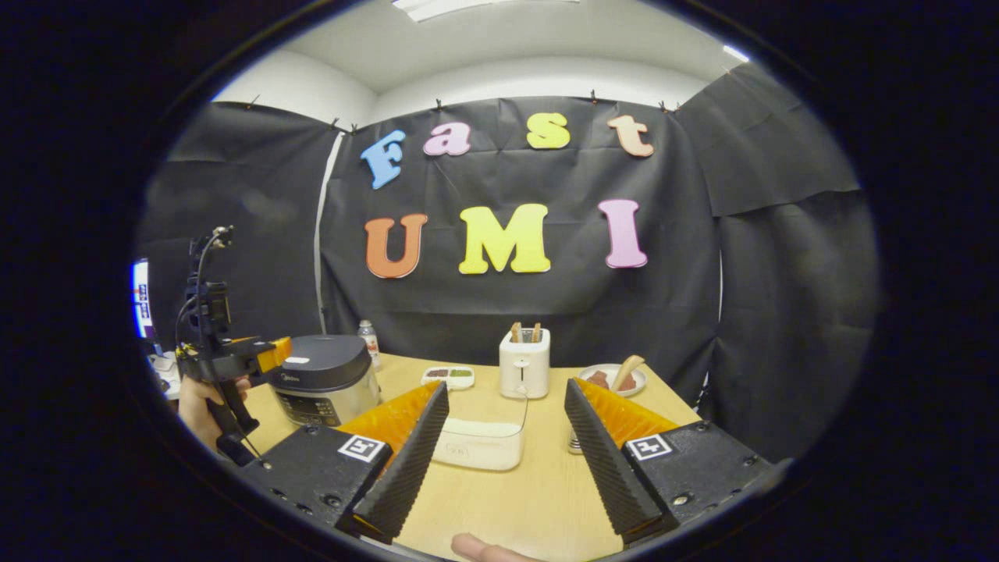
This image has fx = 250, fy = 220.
The white toaster located at (521,356) stays put; to reach it, must the wooden spoon located at (633,361) move farther from the camera or closer to it?
(A) farther (B) closer

A

Is the white toaster located at (521,356) too wide for the robot's fingers, which open to 90 mm?
(A) Yes (B) No

A

